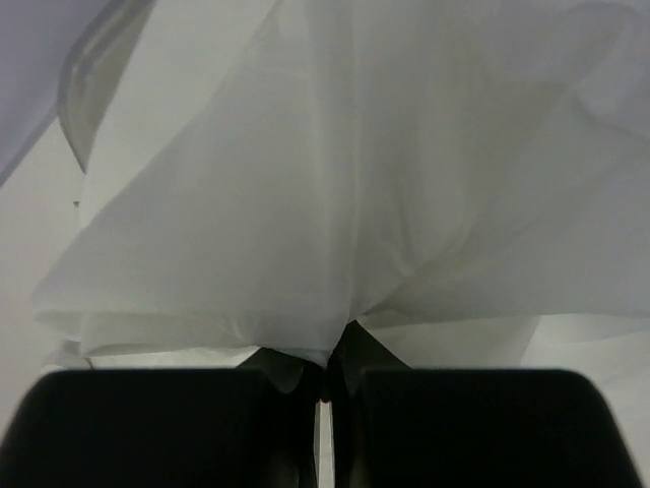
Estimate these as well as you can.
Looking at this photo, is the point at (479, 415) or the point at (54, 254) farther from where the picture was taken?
Checking the point at (479, 415) against the point at (54, 254), the farther from the camera turns out to be the point at (54, 254).

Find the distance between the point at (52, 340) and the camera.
The point at (52, 340) sits 40.2 centimeters from the camera.

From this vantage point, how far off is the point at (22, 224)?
From the viewpoint of this photo, the point at (22, 224) is 40.4 centimeters away.

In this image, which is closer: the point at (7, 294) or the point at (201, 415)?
From the camera's viewpoint, the closer of the point at (7, 294) and the point at (201, 415) is the point at (201, 415).

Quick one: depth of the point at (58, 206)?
Measured from the camera, the point at (58, 206) is 38.5 centimeters away.

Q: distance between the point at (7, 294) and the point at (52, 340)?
The actual distance between the point at (7, 294) and the point at (52, 340) is close to 7.7 centimeters.

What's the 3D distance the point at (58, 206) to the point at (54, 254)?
Measured in 3D, the distance from the point at (58, 206) to the point at (54, 254) is 4.8 centimeters.

